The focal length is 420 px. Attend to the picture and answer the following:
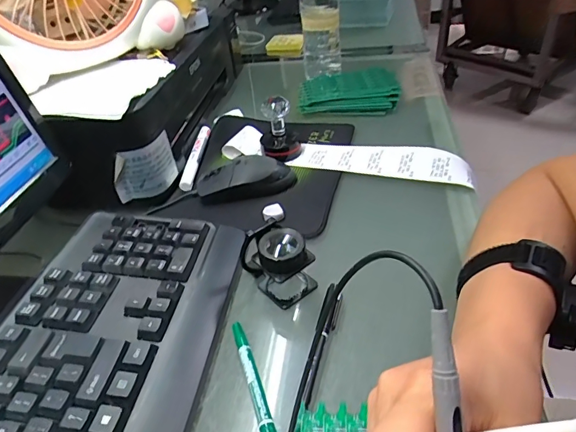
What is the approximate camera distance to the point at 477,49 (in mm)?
2552

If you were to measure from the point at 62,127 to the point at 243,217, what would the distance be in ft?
0.671

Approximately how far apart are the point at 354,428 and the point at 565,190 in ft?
0.821

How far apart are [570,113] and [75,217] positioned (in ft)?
8.165

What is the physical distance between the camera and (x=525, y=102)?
215.3 centimetres

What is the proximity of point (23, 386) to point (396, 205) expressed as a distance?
0.364 metres

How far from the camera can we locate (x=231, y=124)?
62.9 cm

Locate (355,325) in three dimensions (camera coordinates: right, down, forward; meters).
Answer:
(0.054, 0.087, 0.339)

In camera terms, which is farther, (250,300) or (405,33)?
(405,33)

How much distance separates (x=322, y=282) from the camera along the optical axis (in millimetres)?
383

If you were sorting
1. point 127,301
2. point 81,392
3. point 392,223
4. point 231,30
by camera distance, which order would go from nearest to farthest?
1. point 81,392
2. point 127,301
3. point 392,223
4. point 231,30

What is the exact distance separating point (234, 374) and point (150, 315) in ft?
0.260

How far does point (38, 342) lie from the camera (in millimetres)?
309

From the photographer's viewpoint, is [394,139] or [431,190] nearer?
[431,190]

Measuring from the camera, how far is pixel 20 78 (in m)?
0.454

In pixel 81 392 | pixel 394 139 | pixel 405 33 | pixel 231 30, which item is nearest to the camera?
pixel 81 392

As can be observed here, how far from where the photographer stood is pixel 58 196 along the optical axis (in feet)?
1.636

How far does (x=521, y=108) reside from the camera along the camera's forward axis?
211.5cm

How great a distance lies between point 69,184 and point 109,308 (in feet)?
0.673

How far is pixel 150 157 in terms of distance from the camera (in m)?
0.471

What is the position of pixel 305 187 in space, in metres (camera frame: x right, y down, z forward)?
(0.021, -0.034, 0.500)

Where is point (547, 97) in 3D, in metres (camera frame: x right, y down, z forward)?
(1.278, -0.581, 2.088)

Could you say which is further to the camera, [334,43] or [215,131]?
[334,43]
